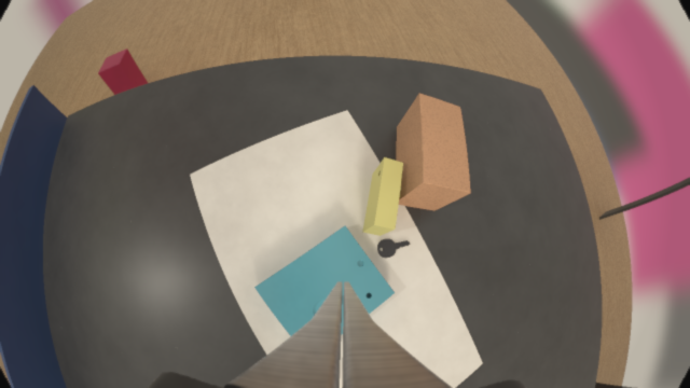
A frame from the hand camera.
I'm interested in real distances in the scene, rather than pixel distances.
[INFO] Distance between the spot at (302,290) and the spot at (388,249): 0.10m
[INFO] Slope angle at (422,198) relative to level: 90 deg
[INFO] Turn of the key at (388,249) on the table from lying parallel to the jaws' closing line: 12 deg
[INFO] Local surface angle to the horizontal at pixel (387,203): 0 deg
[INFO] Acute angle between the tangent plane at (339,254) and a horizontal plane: 0 deg
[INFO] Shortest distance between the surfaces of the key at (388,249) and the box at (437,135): 0.04m
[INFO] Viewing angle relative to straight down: 20 deg
